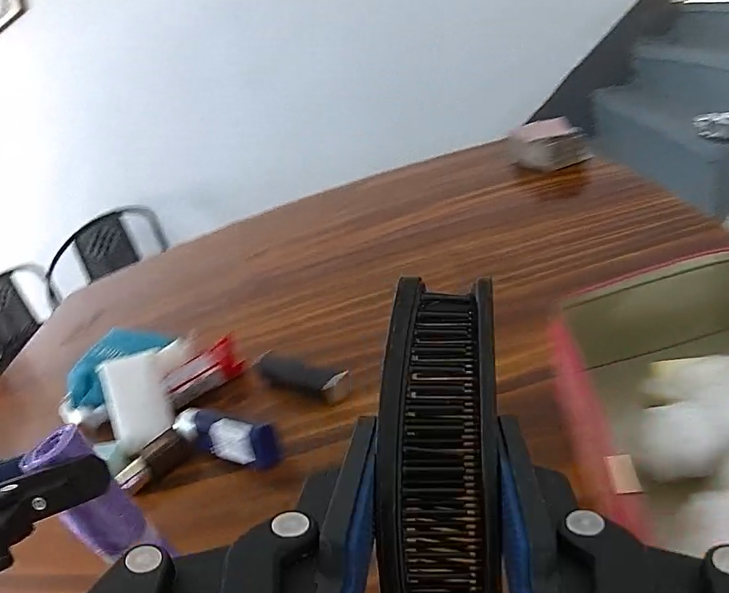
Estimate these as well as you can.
Could you figure out which of the table at <316, 271> and the purple roll at <104, 506> is farther away?
Answer: table
Could you figure out which of the spot at pixel <86, 17> and the black comb at <437, 479> is farther away?
Answer: spot at pixel <86, 17>
Could you figure out which of the spot at pixel <10, 351> and the spot at pixel <702, 91> is farther away?
Answer: spot at pixel <10, 351>
Could you figure out which of the spot at pixel <626, 47> and the spot at pixel <580, 447> is farther away?
Answer: spot at pixel <626, 47>
Give me the depth of the spot at pixel <701, 10>. I need it in metres. Digits only.
Answer: 1.33
How far away from the viewer does the spot at pixel <348, 159> sit? I need it in metres. Digits only.
Answer: 1.95
Please determine how far apart the black comb at <437, 479> and the table at <316, 271> are. I need it in metres. Digits only.
Answer: 0.45
Measure how far the spot at pixel <702, 91> and the purple roll at <104, 506> are from each other. I need it in metres. Digits only.
Answer: 1.73
